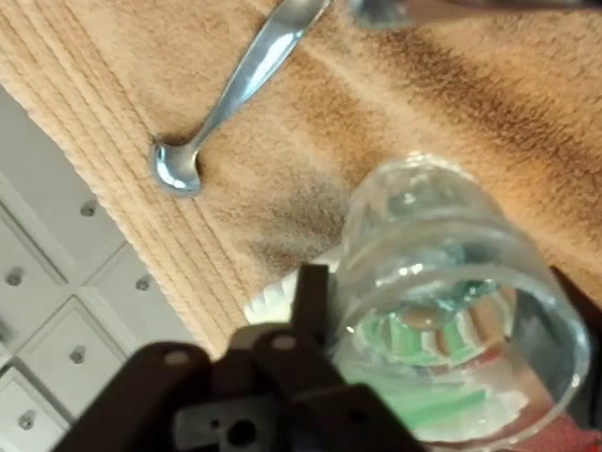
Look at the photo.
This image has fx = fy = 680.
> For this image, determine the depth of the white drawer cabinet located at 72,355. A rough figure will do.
approximately 67 inches
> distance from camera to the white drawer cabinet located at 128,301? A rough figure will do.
approximately 74 inches
